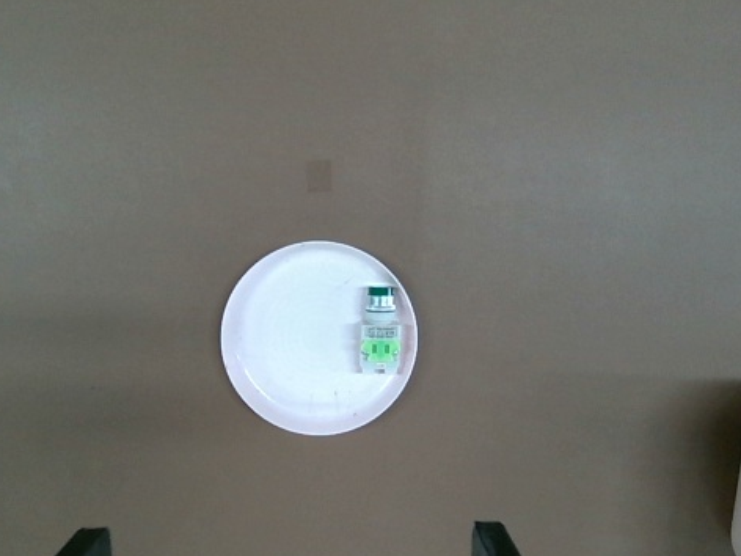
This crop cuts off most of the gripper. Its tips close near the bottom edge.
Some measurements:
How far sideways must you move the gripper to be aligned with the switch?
Right: 2.0 inches
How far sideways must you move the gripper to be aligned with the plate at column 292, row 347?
Left: 1.2 inches
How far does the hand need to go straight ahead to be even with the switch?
15.5 inches
